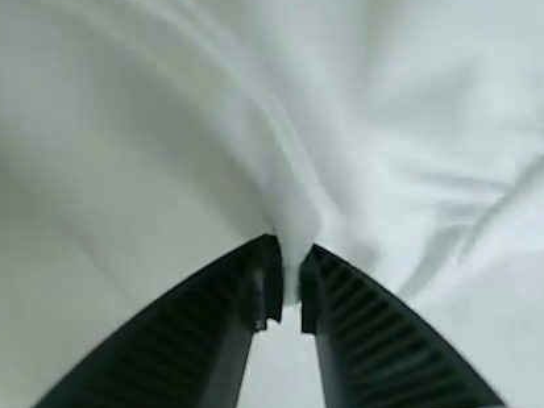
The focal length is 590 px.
Query: Where along the depth axis is point (285, 369), counting from the camera?
Result: 17.0cm
Query: Could you work out the distance between point (361, 171) and point (177, 216)?
Result: 4.6cm
Query: farther from camera: point (408, 391) or point (356, 211)?
Result: Point (356, 211)
